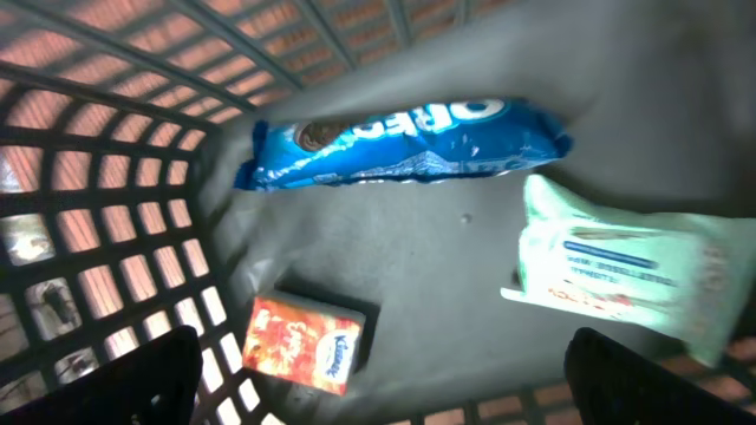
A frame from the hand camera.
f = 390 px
Q: Told to pick the object farther right in the photo, which should the robot choose: the blue Oreo biscuit packet @ [437, 142] or the mint-green Zappy wipes pack @ [655, 270]?
A: the mint-green Zappy wipes pack
Q: If every pixel's x is replaced by image width minus x, does the mint-green Zappy wipes pack @ [655, 270] then sit to the left or right of the blue Oreo biscuit packet @ [437, 142]?
A: left
